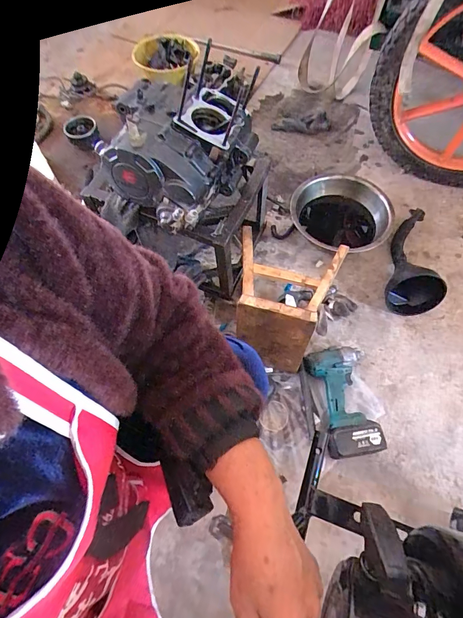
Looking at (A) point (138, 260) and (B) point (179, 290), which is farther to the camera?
(B) point (179, 290)

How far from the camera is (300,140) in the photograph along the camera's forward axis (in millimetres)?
1329

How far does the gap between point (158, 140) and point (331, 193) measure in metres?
0.652

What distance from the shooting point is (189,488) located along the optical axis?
0.338 metres

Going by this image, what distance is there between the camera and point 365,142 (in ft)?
4.255

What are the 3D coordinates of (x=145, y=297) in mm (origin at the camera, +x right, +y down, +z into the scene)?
(-77, -10, 325)

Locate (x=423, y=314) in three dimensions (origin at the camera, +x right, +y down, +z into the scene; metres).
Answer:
(0.514, 0.014, 0.983)

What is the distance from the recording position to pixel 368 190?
1.093 meters

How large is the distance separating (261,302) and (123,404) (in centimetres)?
45.7

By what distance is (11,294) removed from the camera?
0.194 metres

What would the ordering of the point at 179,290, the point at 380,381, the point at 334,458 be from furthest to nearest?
the point at 380,381
the point at 334,458
the point at 179,290

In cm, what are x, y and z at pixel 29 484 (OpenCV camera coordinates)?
(-11.7, 10.1, 21.2)

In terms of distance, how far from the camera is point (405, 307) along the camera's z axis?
1017mm

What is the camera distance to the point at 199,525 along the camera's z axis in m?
0.775

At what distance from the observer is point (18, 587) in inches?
8.55

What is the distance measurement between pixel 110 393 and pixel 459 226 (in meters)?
1.240

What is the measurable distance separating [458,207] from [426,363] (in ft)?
1.865

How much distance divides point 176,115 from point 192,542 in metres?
0.849

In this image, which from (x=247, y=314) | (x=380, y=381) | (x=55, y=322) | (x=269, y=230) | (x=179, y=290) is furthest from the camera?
(x=269, y=230)

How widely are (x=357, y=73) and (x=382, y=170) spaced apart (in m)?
0.418

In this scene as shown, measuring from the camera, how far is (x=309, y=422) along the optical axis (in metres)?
0.863

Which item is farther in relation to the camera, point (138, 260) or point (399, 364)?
point (399, 364)

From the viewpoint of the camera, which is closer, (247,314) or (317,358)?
(247,314)
